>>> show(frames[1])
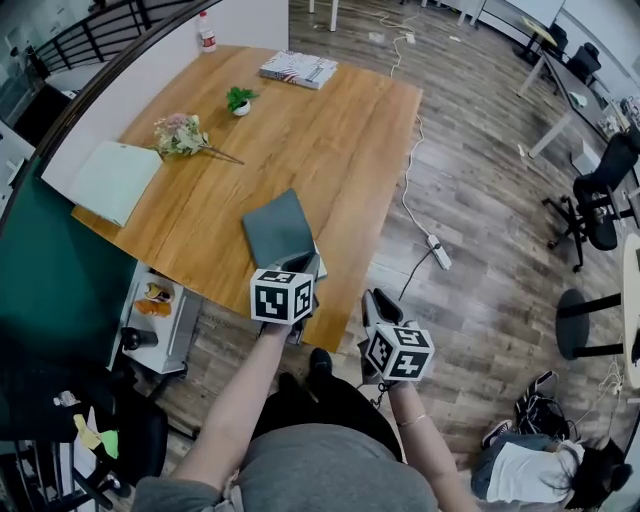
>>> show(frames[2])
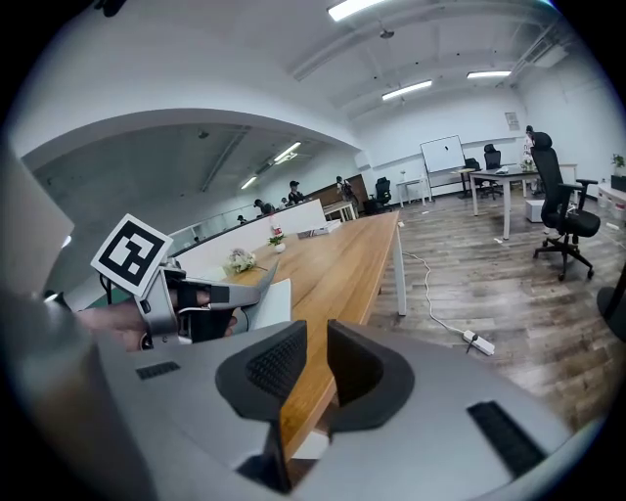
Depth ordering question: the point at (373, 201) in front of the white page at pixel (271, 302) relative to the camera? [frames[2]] No
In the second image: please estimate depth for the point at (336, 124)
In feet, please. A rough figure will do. Roughly 9 ft
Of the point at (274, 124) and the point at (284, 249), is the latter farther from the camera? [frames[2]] No
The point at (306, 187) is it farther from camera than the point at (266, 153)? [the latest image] Yes
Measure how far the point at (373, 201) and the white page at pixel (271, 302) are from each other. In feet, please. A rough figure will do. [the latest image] Roughly 15 ft
